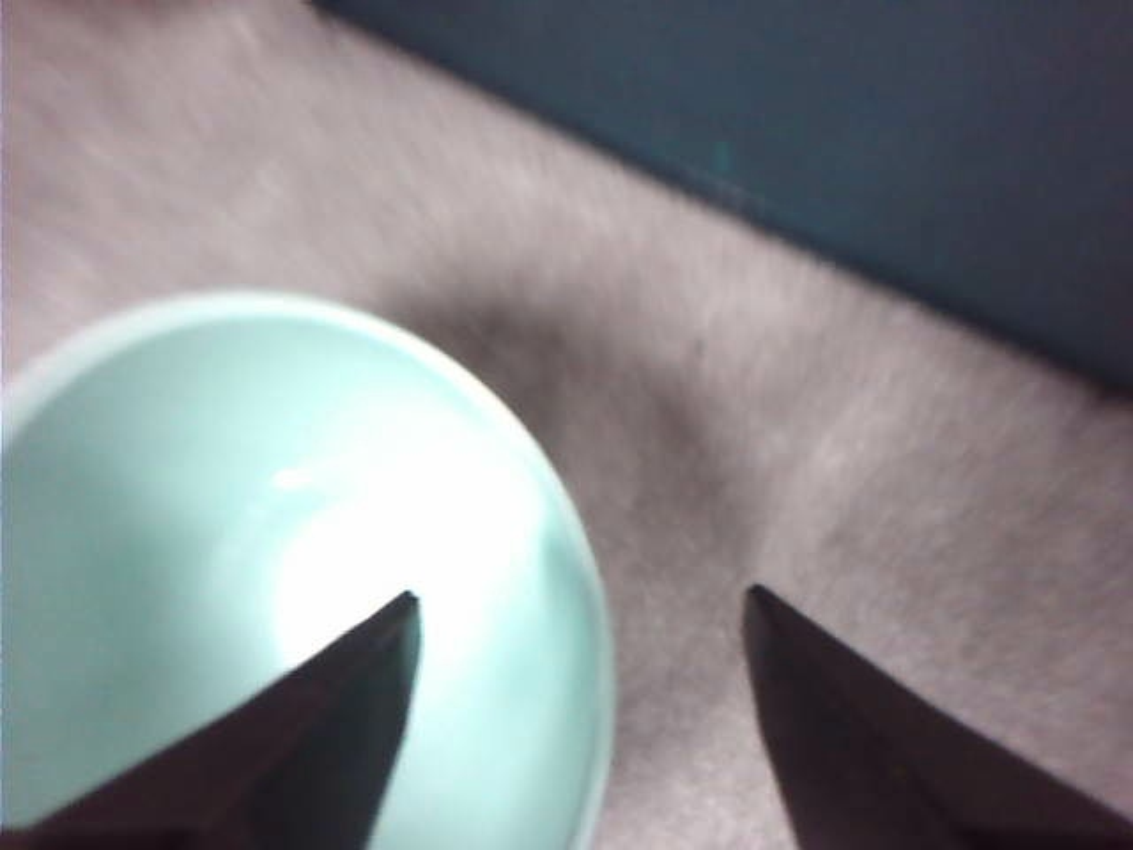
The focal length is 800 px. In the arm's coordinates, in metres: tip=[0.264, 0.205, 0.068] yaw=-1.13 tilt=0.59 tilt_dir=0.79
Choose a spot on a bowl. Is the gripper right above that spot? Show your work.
Bowl: at (232, 567)
Spot straight below the gripper: (633, 603)
Gap right in the image ≈ -0.086 m
Gap up in the image ≈ 0.006 m
Image right, in the arm's axes = (cos(yaw), sin(yaw)) = (cos(-1.13), sin(-1.13)) = (0.427, -0.904)
Image up, in the arm's axes = (-sin(yaw), cos(yaw)) = (0.904, 0.427)
Move = gap right × image right + gap up × image up = -0.086 × (0.427, -0.904) + 0.006 × (0.904, 0.427) = (-0.031, 0.080) m
Target = tip + move = (0.264, 0.205) + (-0.031, 0.080) = (0.233, 0.285) m
Length of the move = √((-0.031)² + 0.080²) = 0.086 m
Lined up (within 0.02 m)? 0.086 ≥ 0.02, so no
